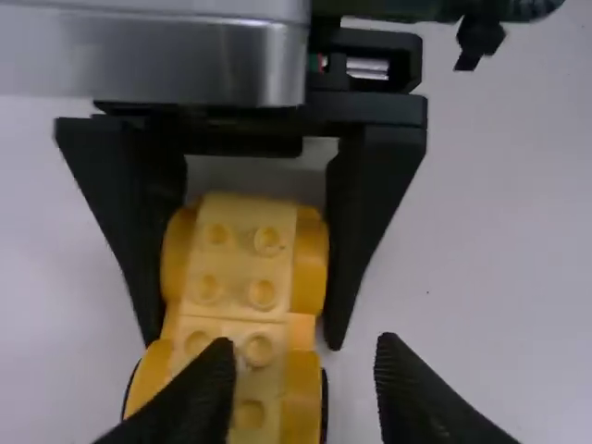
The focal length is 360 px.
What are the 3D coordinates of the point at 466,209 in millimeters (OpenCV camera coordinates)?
(78, -8, 172)

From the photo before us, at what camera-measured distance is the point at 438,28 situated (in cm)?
22.7

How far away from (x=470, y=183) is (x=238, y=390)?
0.14 m

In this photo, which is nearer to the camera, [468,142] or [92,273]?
[92,273]

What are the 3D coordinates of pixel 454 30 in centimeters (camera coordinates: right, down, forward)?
(9.6, -12.4, 22.7)

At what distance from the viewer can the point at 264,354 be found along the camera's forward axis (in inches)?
3.94

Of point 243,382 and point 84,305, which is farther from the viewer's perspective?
point 84,305

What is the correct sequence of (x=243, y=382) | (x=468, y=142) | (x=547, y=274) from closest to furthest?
1. (x=243, y=382)
2. (x=547, y=274)
3. (x=468, y=142)

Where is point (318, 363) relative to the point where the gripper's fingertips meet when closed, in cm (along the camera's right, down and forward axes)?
(0.4, 0.7, 1.3)

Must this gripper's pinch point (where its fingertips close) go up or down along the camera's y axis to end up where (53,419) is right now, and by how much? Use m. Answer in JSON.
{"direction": "down", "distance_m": 0.031}

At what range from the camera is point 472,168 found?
0.600 feet

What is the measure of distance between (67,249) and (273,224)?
9.3cm

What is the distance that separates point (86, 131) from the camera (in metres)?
0.09

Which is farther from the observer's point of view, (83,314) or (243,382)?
(83,314)

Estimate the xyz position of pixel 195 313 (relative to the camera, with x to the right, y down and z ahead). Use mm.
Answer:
(-31, 25, 103)

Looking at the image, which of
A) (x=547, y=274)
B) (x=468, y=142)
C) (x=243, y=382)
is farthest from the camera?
(x=468, y=142)

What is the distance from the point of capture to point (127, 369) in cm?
12.9

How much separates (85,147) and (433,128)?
0.16 meters

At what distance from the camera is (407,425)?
0.247 ft

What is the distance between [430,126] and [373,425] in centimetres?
14.7

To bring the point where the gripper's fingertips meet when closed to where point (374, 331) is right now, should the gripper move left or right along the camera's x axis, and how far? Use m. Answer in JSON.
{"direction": "right", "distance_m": 0.027}

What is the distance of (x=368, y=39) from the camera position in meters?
0.10

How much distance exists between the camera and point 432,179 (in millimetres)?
177

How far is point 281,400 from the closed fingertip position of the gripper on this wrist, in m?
0.01

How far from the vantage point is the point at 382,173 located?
102mm

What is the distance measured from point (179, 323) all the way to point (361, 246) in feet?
0.19

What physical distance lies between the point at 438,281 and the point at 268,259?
0.275 ft
